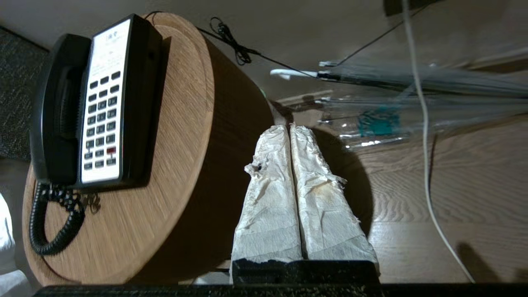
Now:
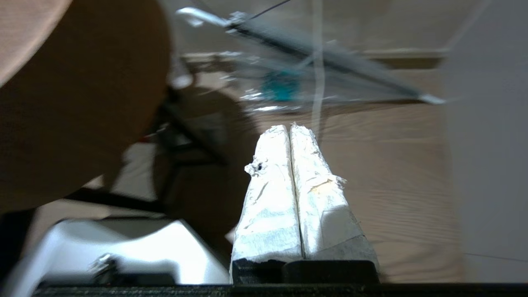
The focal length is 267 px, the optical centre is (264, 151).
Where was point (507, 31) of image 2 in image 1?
out of view
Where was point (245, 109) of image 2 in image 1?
[342, 146]
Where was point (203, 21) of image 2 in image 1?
[293, 75]
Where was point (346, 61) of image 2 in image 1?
[454, 83]
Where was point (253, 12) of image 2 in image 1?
[341, 58]
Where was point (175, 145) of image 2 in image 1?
hidden
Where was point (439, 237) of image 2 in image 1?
out of view
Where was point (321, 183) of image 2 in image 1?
on the gripper
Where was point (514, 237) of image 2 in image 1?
out of view
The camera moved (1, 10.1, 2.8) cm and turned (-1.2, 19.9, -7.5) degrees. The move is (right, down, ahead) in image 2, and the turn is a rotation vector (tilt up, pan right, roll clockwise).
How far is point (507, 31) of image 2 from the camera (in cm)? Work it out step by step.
Match in image 1: out of view, so can't triangulate
Depth by eye ≈ 50.4 cm
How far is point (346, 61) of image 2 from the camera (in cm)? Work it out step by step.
Match in image 1: (454, 83)
Lens distortion: small
Corrected for the turn = (454, 83) rotated by (1.2, -19.9, 7.5) degrees = (345, 104)
Shift in y = 104 − 61 = 43 px
Pixels from centre = 104 − 151 = -47 px
Depth = (focal length × move down − pixels from centre × move ahead) ÷ shift = (267 × 10.1 − (-47) × 2.8) ÷ 43 = (2696.7 − (-131.6)) ÷ 43 = 2828.3 ÷ 43 = 65.8 cm
